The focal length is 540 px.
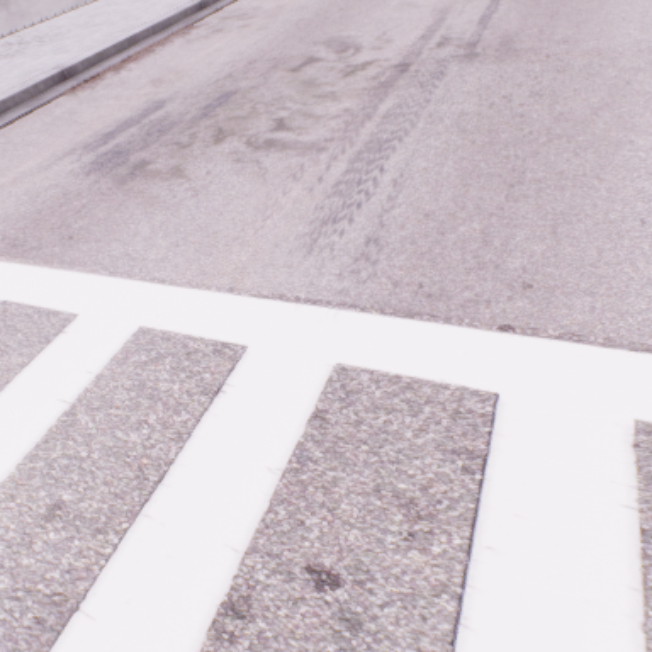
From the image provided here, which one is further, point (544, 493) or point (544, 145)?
point (544, 145)

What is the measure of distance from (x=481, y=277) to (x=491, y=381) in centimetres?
89

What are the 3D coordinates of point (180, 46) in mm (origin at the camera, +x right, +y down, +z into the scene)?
(-2858, -5459, 10099)

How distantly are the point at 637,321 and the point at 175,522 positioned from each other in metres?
2.60

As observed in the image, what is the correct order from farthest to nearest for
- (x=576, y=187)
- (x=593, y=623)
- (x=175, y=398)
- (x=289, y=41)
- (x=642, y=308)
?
(x=289, y=41), (x=576, y=187), (x=642, y=308), (x=175, y=398), (x=593, y=623)

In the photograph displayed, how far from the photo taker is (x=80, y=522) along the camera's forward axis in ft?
8.14

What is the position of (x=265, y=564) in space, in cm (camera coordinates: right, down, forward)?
(-26, 98, 228)

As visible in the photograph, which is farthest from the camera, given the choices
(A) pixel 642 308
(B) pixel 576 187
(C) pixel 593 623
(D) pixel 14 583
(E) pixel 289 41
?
(E) pixel 289 41

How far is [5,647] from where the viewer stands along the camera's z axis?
6.83 ft

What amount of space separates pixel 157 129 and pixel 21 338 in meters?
3.95

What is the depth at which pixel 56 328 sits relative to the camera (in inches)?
144

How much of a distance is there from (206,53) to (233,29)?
5.40 feet

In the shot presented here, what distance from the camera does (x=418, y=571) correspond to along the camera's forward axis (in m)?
2.22

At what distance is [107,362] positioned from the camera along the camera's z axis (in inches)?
131

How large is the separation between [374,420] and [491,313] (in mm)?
1040

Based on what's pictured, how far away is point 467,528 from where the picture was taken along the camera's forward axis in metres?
2.34

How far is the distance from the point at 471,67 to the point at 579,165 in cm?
288

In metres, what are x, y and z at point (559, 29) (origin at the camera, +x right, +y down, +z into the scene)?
(2.97, -3.86, 7.35)

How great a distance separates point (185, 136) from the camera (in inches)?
246

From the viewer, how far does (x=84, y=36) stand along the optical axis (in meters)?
11.2

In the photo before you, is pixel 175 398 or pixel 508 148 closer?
pixel 175 398

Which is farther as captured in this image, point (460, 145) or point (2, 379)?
point (460, 145)

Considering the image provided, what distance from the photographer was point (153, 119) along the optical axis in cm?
691
